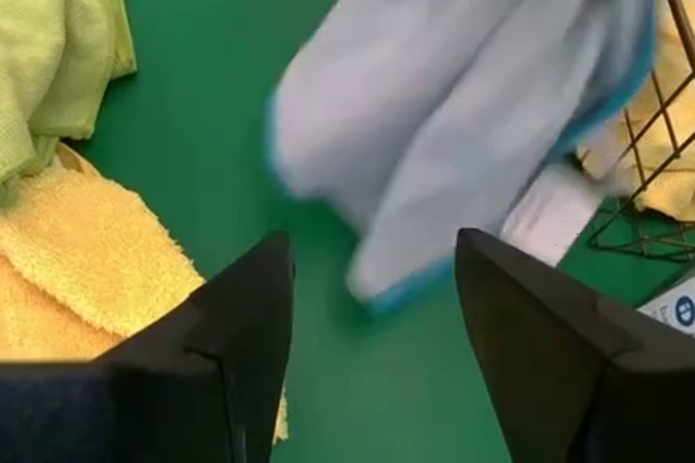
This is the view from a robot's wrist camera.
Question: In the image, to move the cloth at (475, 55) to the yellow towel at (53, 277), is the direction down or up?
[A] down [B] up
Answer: [A]

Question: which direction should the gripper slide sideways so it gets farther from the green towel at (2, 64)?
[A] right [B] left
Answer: [A]

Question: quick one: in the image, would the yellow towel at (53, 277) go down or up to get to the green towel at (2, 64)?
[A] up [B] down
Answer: [A]

